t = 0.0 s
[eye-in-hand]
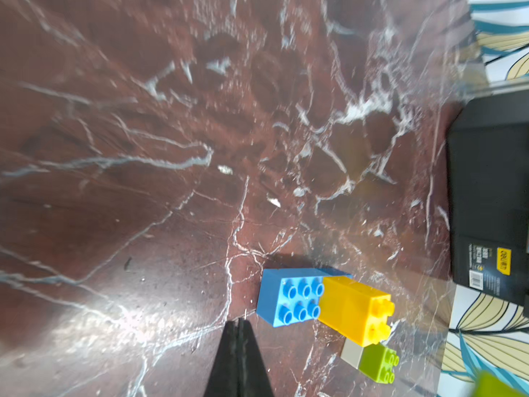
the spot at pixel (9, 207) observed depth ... 8.3 centimetres
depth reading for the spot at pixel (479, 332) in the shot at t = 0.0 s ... 62.5 centimetres
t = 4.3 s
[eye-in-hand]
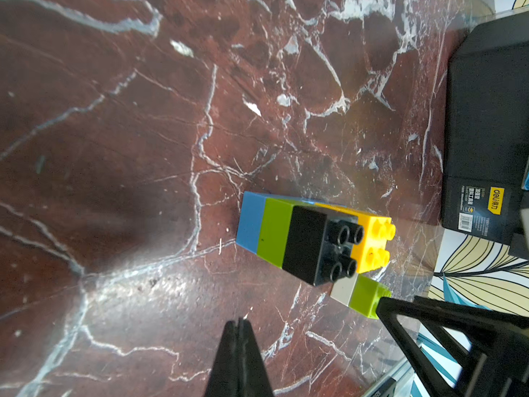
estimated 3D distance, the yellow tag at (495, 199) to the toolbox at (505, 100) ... 16.5 centimetres
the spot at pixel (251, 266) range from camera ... 16.7 centimetres
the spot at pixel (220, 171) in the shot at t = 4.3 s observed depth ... 13.4 centimetres
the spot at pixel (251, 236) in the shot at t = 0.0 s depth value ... 17.0 centimetres
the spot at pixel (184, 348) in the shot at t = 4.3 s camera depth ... 13.9 centimetres
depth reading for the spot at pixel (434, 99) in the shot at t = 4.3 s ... 38.5 centimetres
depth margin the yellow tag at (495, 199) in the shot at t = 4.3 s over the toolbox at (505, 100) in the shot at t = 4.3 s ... 8.6 centimetres
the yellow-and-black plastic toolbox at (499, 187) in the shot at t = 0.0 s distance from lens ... 42.6 centimetres
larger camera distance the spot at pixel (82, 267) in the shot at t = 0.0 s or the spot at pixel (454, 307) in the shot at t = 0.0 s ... the spot at pixel (454, 307) in the shot at t = 0.0 s
